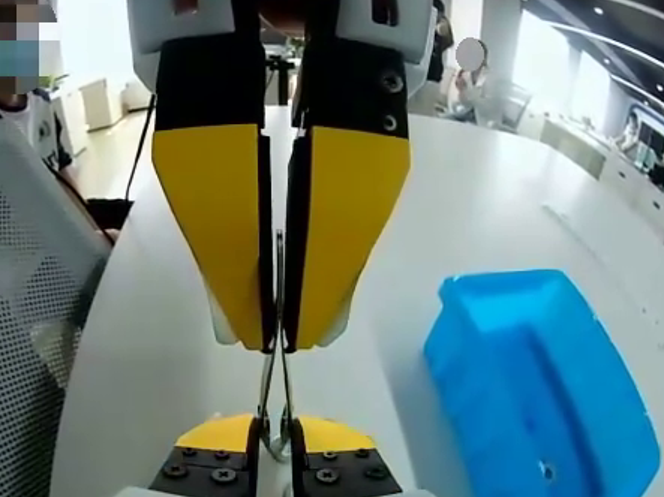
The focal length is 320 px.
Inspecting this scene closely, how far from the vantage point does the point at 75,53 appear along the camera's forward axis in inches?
98.82

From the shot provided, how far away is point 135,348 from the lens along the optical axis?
0.159 metres

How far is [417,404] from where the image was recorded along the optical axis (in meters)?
0.159

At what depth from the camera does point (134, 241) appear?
24.1 centimetres

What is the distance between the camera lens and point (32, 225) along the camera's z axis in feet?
0.506

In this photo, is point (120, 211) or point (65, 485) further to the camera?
point (120, 211)

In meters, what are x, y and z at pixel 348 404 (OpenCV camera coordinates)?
(0.011, 0.083, 0.155)

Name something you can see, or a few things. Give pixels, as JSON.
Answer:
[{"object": "tweezers", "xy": [276, 394]}]

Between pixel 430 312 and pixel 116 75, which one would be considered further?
pixel 116 75

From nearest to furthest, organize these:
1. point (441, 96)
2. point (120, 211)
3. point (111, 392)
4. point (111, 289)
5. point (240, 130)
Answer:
point (240, 130) < point (111, 392) < point (111, 289) < point (120, 211) < point (441, 96)

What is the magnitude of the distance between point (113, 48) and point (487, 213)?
4.546 meters

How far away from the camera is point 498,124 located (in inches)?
77.61

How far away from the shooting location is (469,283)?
167 millimetres

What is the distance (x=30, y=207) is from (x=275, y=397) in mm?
223

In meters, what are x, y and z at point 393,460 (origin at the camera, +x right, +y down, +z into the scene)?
(0.035, 0.104, 0.131)

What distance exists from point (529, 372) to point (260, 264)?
0.693ft

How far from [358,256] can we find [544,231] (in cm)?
40.5

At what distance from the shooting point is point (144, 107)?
3485 millimetres
